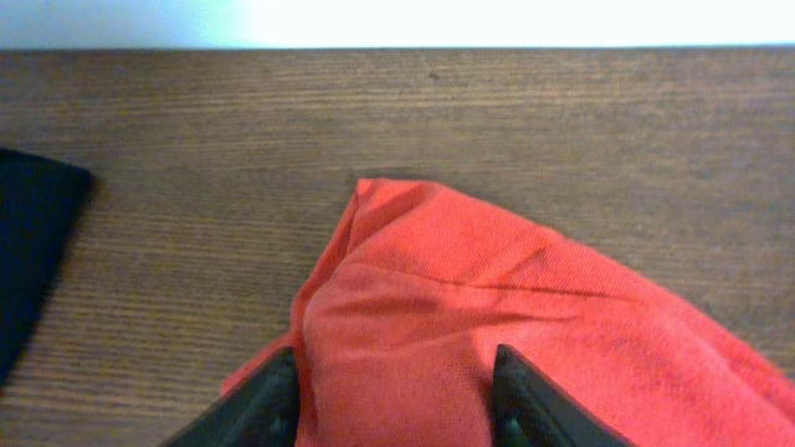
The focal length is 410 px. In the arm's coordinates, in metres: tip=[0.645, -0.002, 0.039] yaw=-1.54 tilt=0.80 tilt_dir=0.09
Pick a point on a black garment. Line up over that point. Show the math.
Black garment: pixel (45, 185)
Where the gripper would land: (395, 366)
Error right in the picture ≈ -0.141 m
Error up in the picture ≈ 0.065 m
Picture right, in the arm's axes = (cos(yaw), sin(yaw)) = (cos(-1.54), sin(-1.54)) = (0.031, -1.000)
Picture up, in the arm's axes = (-sin(yaw), cos(yaw)) = (1.000, 0.031)
Move = error right · picture right + error up · picture up = -0.141 · (0.031, -1.000) + 0.065 · (1.000, 0.031) = (0.061, 0.143) m
Goal = tip + move = (0.645, -0.002) + (0.061, 0.143) = (0.706, 0.141) m
Distance to move = √(0.061² + 0.143²) = 0.155 m
Lined up to begin with (within 0.02 m)? 0.155 ≥ 0.02, so no
